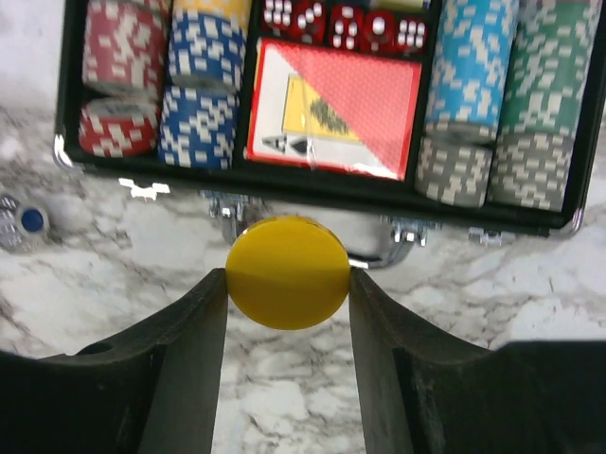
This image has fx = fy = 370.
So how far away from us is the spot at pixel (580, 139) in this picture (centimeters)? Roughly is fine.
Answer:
About 21cm
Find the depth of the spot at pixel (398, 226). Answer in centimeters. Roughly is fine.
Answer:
About 21cm
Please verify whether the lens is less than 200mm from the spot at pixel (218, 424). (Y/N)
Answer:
N
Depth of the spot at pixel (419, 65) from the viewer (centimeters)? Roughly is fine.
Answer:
About 21cm
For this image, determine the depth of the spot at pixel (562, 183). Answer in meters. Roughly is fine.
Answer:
About 0.20m
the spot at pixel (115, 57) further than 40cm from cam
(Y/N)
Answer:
N
